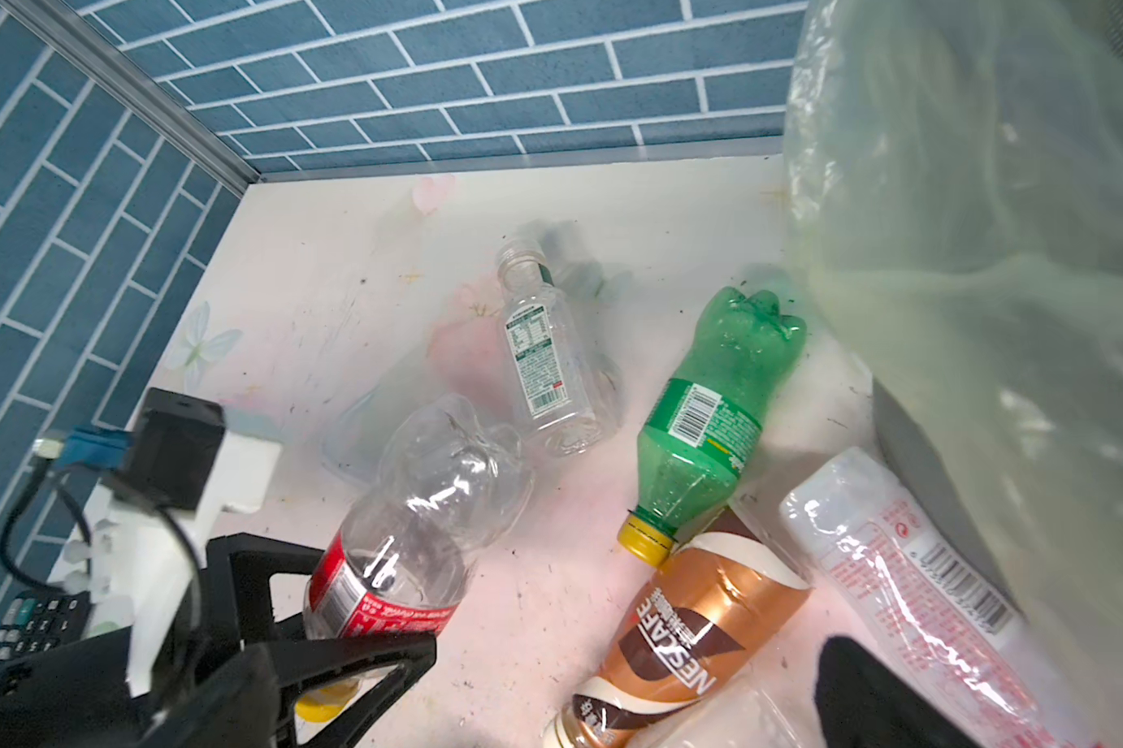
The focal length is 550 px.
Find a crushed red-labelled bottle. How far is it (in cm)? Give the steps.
Location: (420, 514)
Edges: (358, 500), (471, 565)
Size in pixels = sqrt((471 - 358)**2 + (565 - 500)**2) = 130 px
True size ~ 5.8 cm
Distance = focal length * true size / size in pixels = 550 * 5.8 / 130 = 24.5 cm
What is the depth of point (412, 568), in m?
0.233
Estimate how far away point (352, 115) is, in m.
0.595
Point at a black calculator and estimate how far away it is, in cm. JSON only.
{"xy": [46, 620], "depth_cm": 52.1}
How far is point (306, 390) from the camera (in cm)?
52.6
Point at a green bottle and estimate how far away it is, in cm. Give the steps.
Location: (701, 426)
Edges: (639, 556), (771, 292)
Size in pixels = sqrt((771 - 639)**2 + (556 - 292)**2) = 295 px
True size ~ 16.1 cm
Distance = focal length * true size / size in pixels = 550 * 16.1 / 295 = 30.0 cm
